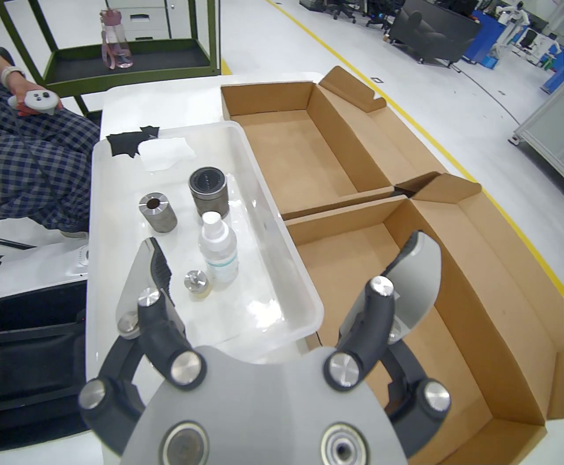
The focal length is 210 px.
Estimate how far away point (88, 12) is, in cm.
220.1
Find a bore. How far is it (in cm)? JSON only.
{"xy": [154, 203], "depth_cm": 29.5}
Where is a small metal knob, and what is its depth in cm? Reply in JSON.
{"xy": [196, 282], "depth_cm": 25.0}
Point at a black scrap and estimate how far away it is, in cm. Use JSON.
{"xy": [128, 141], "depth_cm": 28.1}
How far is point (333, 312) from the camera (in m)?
0.285
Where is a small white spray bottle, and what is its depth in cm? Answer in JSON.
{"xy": [218, 248], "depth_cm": 20.9}
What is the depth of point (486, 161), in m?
1.702
